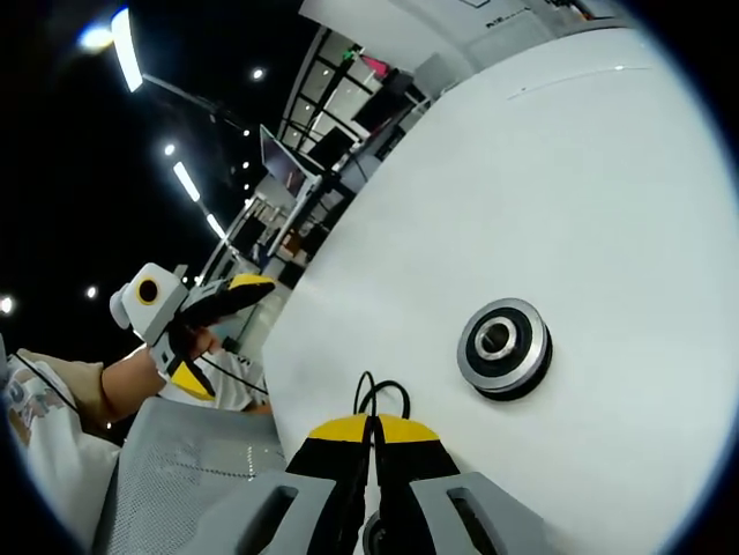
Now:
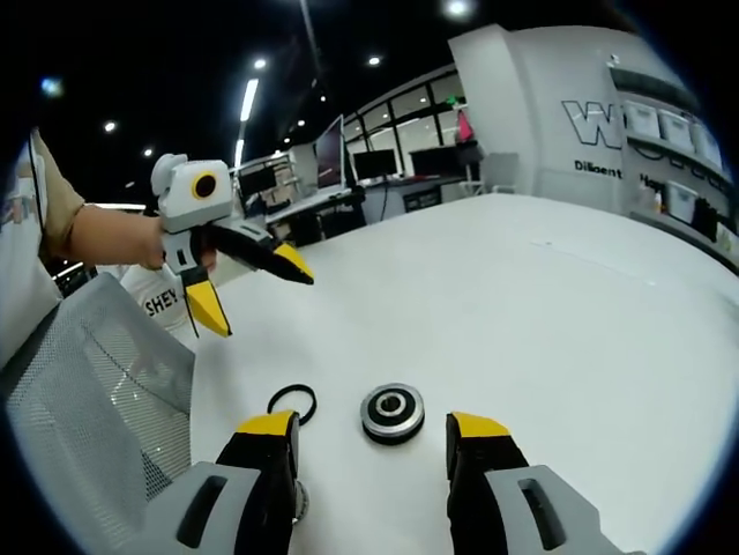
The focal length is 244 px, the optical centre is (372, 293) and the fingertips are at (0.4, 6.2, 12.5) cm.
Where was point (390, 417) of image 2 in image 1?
[504, 358]
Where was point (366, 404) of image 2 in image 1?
[463, 354]
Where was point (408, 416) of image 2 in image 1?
[527, 344]
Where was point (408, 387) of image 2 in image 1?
[506, 302]
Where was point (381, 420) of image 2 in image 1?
[495, 369]
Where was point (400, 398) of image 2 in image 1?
[504, 322]
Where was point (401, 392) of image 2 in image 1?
[501, 313]
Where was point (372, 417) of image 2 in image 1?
[481, 374]
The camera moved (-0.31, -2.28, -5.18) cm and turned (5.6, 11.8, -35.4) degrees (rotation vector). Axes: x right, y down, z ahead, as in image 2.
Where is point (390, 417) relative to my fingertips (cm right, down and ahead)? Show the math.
Match in image 1: (504, 358)
Lens distortion: too large to triangulate
Depth ≈ 13.8 cm
Right of the camera ≈ 1.2 cm
Down from the camera ≈ 7.7 cm
From the fingertips = (right, down, depth) - fingertips = (1.2, 7.7, 13.8) - (0.4, 6.2, 12.5) = (0.8, 1.5, 1.3) cm
Would the fingertips close on that exact spot? maybe
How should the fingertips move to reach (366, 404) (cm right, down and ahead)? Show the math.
Match in image 1: (463, 354)
Lens distortion: too large to triangulate
Depth ≈ 15.1 cm
Right of the camera ≈ -0.4 cm
Down from the camera ≈ 7.3 cm
From the fingertips = (right, down, depth) - fingertips = (-0.4, 7.3, 15.1) - (0.4, 6.2, 12.5) = (-0.8, 1.1, 2.6) cm
Would the fingertips close on that exact spot? no
